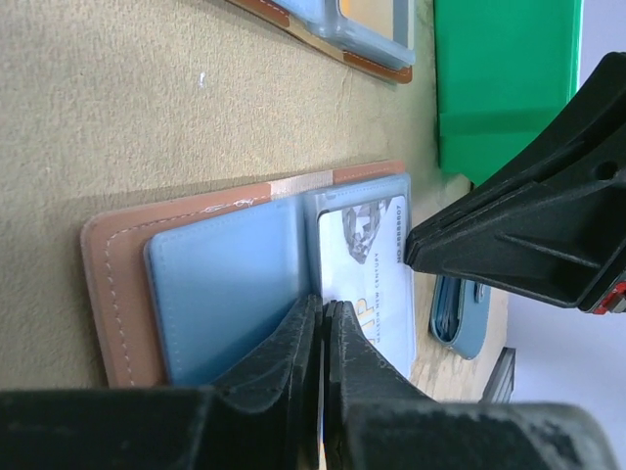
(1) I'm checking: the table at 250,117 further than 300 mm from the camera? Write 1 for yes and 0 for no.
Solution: 0
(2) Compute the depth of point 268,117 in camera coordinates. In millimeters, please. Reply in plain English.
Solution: The z-distance from the camera to point 268,117 is 136 mm.
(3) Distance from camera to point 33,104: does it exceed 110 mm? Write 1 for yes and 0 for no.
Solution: 0
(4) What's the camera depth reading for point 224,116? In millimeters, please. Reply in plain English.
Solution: The depth of point 224,116 is 121 mm.
